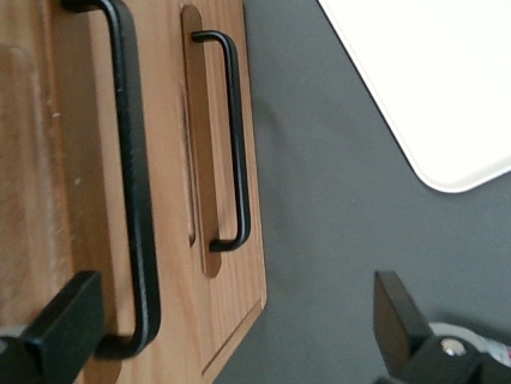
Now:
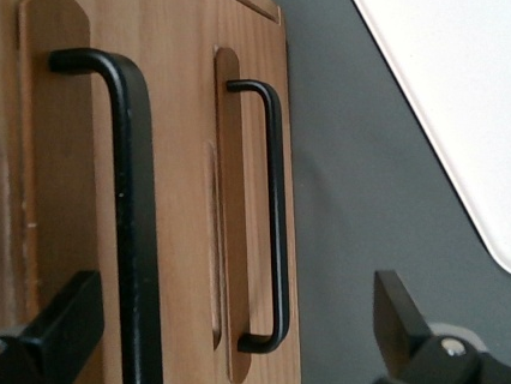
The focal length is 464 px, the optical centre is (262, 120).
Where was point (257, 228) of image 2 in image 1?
[222, 156]
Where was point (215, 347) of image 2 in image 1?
[191, 244]
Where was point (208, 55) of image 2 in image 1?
[175, 11]
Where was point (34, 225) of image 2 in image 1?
[58, 114]
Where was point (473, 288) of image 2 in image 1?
[403, 202]
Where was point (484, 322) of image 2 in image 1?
[412, 229]
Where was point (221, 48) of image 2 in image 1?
[186, 5]
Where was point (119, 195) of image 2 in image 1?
[117, 93]
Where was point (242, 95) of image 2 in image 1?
[205, 44]
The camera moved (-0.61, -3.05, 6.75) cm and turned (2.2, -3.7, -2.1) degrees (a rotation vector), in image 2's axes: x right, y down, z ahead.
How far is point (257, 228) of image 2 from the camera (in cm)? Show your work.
In image 1: (222, 156)
Lens distortion: small
With the camera's turn undone = (222, 156) rotated by (-2.2, 3.7, 2.1) degrees = (250, 173)
Shift in y = 173 - 228 = -55 px
Pixels from centre = 173 - 120 = 53 px
Depth = (focal length * move down - pixels from centre * move ahead) / shift = (464 * (-3.05) - 53 * 6.75) / (-55) = (-1415.2 - 357.75) / (-55) = -1772.95 / (-55) = 32.2 cm
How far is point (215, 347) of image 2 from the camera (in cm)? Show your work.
In image 1: (191, 244)
Lens distortion: small
With the camera's turn undone = (191, 244) rotated by (-2.2, 3.7, 2.1) degrees = (216, 260)
Shift in y = 260 - 347 = -87 px
Pixels from centre = 260 - 120 = 140 px
Depth = (focal length * move down - pixels from centre * move ahead) / shift = (464 * (-3.05) - 140 * 6.75) / (-87) = (-1415.2 - 945) / (-87) = -2360.2 / (-87) = 27.1 cm
